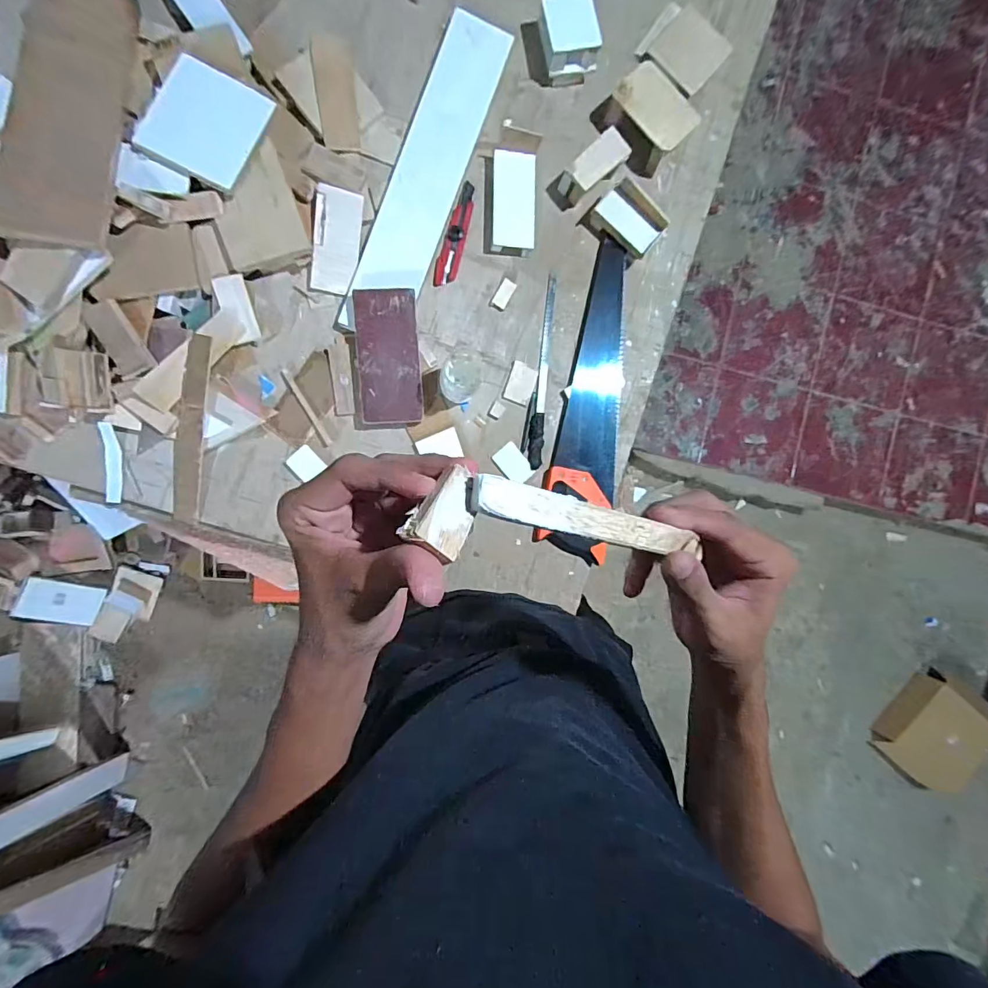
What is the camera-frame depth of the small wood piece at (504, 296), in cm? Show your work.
Edges: (512, 280), (495, 309)
Real size parallel to the image plane ~ 5.4 cm
Apparent size = sqrt((512 - 495)**2 + (309 - 280)**2) = 34 px
Focal length ~ 460 px
Distance = focal length * real size / apparent size = 460 * 5.4 / 34 = 73.1 cm
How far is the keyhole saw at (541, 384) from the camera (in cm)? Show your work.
Edges: (548, 278), (534, 471)
Real size parallel to the image plane ~ 30.8 cm
Apparent size = sqrt((548 - 534)**2 + (471 - 278)**2) = 194 px
Distance = focal length * real size / apparent size = 460 * 30.8 / 194 = 73.0 cm
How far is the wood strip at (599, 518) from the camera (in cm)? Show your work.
Edges: (470, 490), (701, 550)
Real size parallel to the image plane ~ 12.2 cm
Apparent size = sqrt((701 - 470)**2 + (550 - 490)**2) = 239 px
Distance = focal length * real size / apparent size = 460 * 12.2 / 239 = 23.5 cm
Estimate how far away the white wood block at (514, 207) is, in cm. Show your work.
Edges: (515, 151), (512, 249)
Real size parallel to the image plane ~ 15.3 cm
Apparent size = sqrt((515 - 512)**2 + (249 - 151)**2) = 98 px
Distance = focal length * real size / apparent size = 460 * 15.3 / 98 = 71.8 cm
